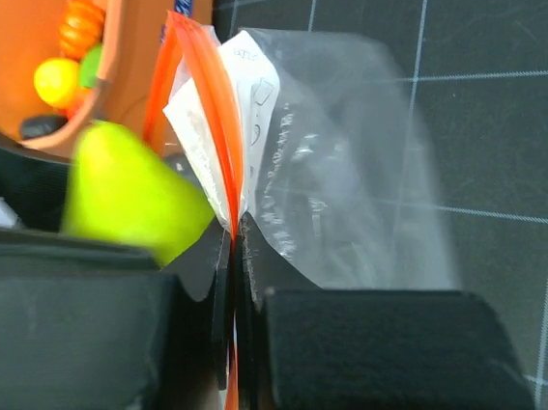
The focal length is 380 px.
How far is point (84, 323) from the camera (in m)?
0.032
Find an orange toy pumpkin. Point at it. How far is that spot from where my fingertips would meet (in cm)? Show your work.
Where the fingertips would meet: at (233, 223), depth: about 14.9 cm
Orange toy pumpkin: at (82, 19), depth: about 49.1 cm
Ahead = object depth - fingertip depth = 49.1 - 14.9 = 34.2 cm
Right of the fingertips: about -20.3 cm
Down from the fingertips: about -22.5 cm
Straight-line distance = sqrt(ahead^2 + right^2 + down^2) = sqrt(34.2^2 + (-20.3)^2 + (-22.5)^2) = 45.7 cm
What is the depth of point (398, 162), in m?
0.322
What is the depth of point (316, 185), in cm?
34.6
